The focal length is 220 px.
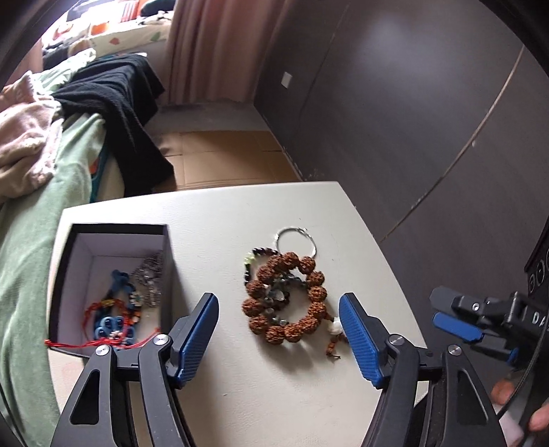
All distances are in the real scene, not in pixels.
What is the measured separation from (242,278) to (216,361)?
0.292ft

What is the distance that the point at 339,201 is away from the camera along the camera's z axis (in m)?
0.330

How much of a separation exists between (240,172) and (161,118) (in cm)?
72.9

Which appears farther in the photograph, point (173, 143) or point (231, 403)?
point (173, 143)

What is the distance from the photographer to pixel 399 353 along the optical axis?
2.34 inches

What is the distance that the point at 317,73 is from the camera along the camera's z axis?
82.5cm

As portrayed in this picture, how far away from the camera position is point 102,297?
154 mm

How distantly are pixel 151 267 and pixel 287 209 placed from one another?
0.184 meters

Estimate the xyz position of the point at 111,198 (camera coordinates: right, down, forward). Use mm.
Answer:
(-444, -75, 468)

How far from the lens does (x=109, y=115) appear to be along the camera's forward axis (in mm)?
397

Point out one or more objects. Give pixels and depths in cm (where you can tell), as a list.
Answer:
- dark bead bracelet (275,294)
- brown seed-bead bracelet (312,300)
- dark wall (417,116): 47.4 cm
- white table (240,219): 26.1 cm
- silver hoop (296,240)
- open black box (113,286): 15.8 cm

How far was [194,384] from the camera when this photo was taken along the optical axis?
138 millimetres

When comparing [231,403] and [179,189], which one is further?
[179,189]

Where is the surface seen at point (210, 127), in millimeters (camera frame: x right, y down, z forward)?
(-384, -583, 1185)

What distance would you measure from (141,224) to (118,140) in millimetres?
517

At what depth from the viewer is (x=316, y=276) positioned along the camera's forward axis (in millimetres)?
213

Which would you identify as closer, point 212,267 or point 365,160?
point 212,267

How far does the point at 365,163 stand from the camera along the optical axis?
2.274 feet
